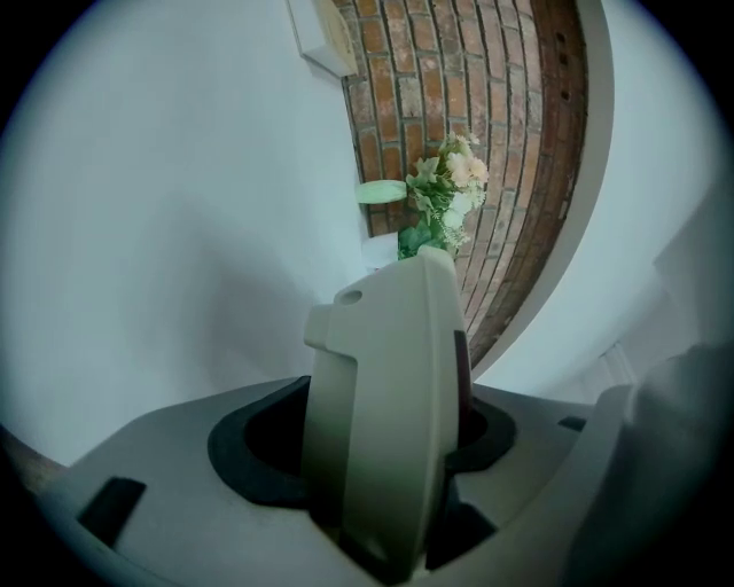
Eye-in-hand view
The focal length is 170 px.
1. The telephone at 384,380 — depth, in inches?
That's 3.1 inches.
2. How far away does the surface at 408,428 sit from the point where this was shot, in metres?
The camera is 0.065 metres from the surface at 408,428.
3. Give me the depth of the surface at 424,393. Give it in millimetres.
The surface at 424,393 sits about 68 millimetres away.
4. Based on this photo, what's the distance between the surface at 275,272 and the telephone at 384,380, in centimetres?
12.7 centimetres
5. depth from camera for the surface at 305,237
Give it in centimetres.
Close to 19.2 centimetres.
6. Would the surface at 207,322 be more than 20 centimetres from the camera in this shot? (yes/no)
No
